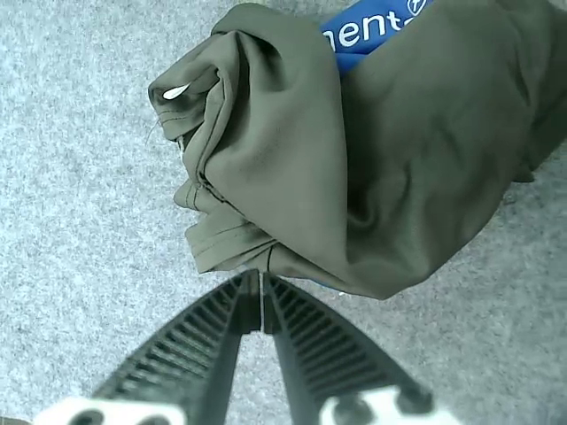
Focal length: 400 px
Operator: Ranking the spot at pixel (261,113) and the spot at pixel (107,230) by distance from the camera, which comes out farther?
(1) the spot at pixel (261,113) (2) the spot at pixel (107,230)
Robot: (2) the spot at pixel (107,230)
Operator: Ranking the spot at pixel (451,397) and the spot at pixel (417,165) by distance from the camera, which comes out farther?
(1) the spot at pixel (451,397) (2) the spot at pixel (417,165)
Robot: (1) the spot at pixel (451,397)
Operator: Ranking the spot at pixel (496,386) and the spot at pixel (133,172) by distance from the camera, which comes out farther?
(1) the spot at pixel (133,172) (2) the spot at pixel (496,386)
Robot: (1) the spot at pixel (133,172)
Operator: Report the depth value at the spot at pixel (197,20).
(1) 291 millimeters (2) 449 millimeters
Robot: (1) 291 millimeters
